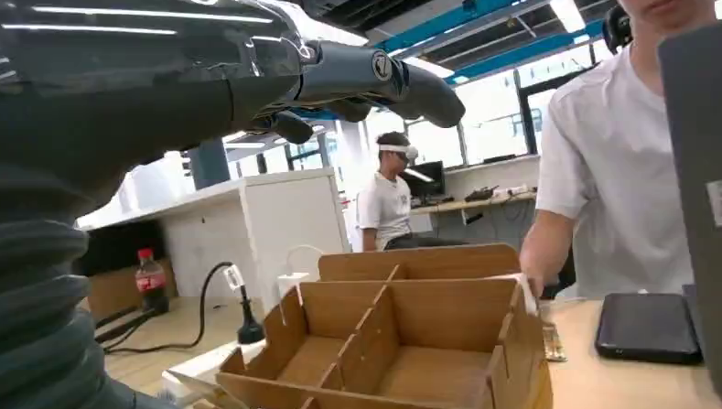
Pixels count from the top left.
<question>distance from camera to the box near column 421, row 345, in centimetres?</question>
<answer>31.1</answer>
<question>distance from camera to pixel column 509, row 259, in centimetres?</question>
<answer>28.1</answer>
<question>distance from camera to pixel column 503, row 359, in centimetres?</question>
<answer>20.7</answer>
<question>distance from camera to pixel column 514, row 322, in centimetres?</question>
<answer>22.3</answer>
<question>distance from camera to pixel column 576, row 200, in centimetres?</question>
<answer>68.1</answer>
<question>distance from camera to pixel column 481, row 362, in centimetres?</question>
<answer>27.9</answer>
